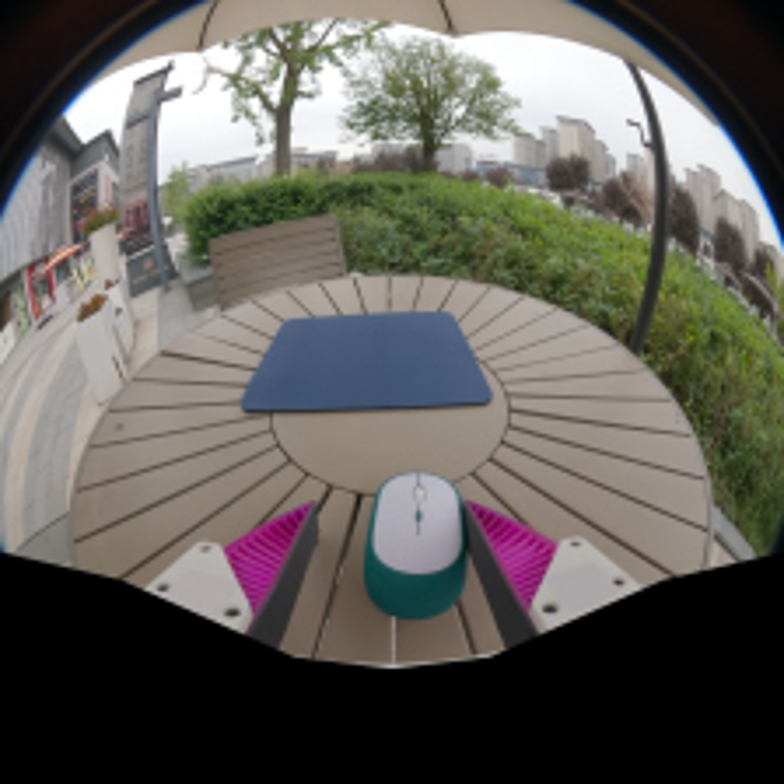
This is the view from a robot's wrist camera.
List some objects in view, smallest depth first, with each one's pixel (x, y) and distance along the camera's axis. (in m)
- blue mouse pad: [418, 358], 0.348 m
- brown wooden chair: [250, 264], 0.880 m

